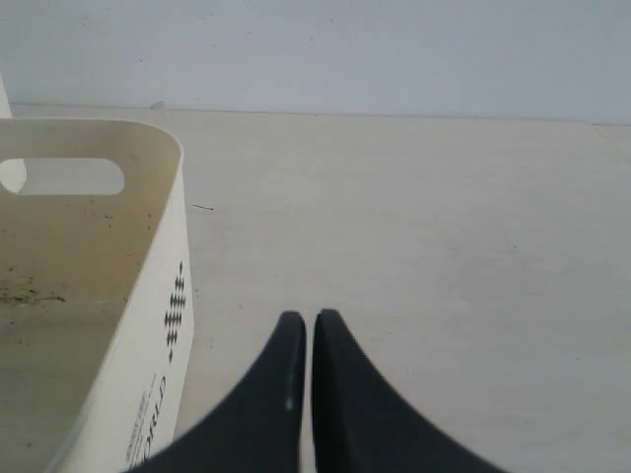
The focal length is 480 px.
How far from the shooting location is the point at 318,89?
2.170 ft

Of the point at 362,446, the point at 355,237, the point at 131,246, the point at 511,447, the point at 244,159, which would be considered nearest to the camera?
the point at 362,446

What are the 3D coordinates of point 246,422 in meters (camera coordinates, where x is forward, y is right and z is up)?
(0.071, -0.010, -0.030)

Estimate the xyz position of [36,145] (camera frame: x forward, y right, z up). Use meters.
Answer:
(0.293, -0.166, 0.043)

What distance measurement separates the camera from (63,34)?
0.625 meters

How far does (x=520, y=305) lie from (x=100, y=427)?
1.066ft

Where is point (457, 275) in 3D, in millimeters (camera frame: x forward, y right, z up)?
(407, 120, -49)

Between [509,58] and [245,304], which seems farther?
[509,58]

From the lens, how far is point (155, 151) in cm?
29.4

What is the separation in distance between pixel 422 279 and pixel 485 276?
0.054 m

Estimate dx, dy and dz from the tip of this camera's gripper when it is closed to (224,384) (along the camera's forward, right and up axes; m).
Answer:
(0.190, -0.057, -0.075)

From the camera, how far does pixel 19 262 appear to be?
33.8 centimetres

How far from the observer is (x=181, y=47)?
0.631 m

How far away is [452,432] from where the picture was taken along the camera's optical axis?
29.0 centimetres

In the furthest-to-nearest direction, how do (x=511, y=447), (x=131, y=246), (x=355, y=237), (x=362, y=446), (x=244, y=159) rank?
(x=244, y=159) → (x=355, y=237) → (x=131, y=246) → (x=511, y=447) → (x=362, y=446)

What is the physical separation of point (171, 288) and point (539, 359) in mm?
253

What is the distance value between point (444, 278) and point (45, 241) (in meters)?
0.303

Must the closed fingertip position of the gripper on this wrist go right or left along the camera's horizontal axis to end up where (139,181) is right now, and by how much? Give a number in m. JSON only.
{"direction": "left", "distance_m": 0.111}

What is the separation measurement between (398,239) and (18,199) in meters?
0.300

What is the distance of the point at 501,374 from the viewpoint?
326 millimetres

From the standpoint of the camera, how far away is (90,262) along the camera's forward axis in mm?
355

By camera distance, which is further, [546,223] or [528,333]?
[546,223]

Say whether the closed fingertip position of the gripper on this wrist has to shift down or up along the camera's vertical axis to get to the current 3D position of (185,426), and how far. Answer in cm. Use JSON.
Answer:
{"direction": "down", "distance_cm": 9.0}

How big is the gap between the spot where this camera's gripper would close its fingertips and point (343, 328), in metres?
0.020

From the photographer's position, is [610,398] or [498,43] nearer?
[610,398]

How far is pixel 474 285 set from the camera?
0.397m

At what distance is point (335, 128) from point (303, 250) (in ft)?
0.875
